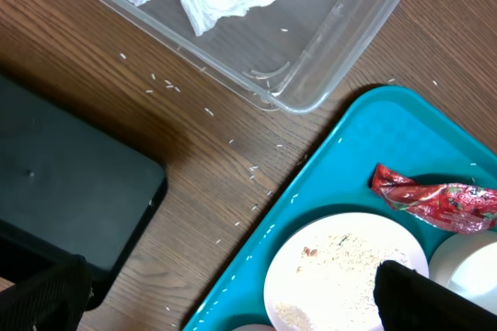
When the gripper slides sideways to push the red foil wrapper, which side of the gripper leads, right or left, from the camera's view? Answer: Right
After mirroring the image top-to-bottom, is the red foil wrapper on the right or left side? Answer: Right
